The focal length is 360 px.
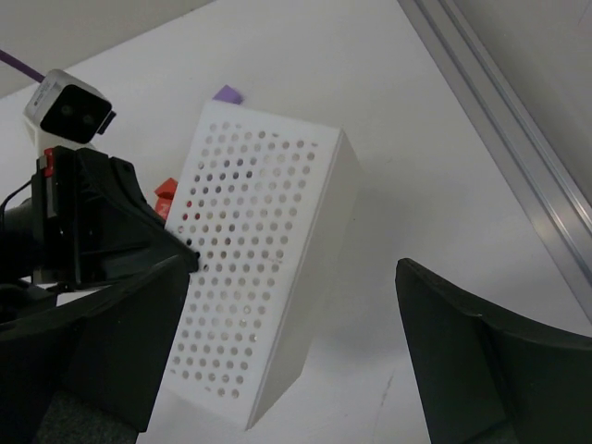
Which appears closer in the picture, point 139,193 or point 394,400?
point 139,193

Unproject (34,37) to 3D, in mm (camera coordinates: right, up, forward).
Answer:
(-403, 272, 537)

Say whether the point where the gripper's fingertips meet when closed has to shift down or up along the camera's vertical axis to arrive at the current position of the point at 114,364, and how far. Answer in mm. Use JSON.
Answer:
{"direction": "down", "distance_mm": 19}

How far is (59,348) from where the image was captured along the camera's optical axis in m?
0.073

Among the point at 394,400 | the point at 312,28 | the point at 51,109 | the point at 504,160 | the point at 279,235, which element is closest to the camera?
the point at 279,235

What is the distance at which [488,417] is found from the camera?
0.074 meters

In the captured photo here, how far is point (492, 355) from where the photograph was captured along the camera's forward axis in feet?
0.238

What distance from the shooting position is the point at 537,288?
0.397 metres

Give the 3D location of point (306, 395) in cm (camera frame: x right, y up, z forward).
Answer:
(0.3, -19.9, 40.8)

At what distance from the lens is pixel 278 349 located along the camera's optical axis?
0.741 ft

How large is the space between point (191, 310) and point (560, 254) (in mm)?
403

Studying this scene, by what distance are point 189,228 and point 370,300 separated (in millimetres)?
253

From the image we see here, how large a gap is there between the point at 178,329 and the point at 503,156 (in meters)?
0.418

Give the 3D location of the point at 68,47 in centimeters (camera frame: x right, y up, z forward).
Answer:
(-37.5, 27.4, 57.2)

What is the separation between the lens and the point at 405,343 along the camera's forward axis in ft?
1.330

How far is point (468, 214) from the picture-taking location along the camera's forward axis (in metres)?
0.431

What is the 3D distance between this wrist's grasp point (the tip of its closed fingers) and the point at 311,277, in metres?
0.100

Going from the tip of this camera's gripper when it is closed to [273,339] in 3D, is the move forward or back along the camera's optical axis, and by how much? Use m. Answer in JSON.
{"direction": "forward", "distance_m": 0.072}

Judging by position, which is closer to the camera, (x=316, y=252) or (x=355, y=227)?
(x=316, y=252)

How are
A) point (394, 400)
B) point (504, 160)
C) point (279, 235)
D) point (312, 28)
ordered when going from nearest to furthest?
point (279, 235) → point (394, 400) → point (504, 160) → point (312, 28)

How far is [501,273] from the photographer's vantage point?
0.407 metres

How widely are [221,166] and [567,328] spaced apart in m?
0.394

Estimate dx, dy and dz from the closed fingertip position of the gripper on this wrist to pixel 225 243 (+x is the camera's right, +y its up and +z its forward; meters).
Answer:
(-0.045, 0.003, 0.087)

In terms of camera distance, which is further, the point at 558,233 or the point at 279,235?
the point at 558,233

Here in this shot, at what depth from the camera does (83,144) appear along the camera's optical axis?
11.34 inches

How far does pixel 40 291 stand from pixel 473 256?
0.428 m

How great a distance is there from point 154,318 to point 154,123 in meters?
0.494
